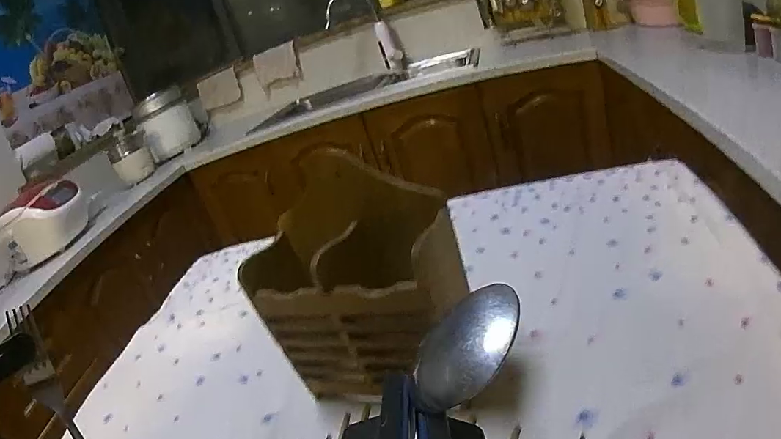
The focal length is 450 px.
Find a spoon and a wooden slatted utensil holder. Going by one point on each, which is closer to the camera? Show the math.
Spoon: at (463, 351), depth ~ 10.6 cm
Wooden slatted utensil holder: at (361, 268), depth ~ 31.4 cm
Compare the depths: 10.6 < 31.4
Closer to the camera: spoon
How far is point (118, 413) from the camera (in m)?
0.419
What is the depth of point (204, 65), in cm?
190.2
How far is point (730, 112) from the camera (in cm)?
47.6
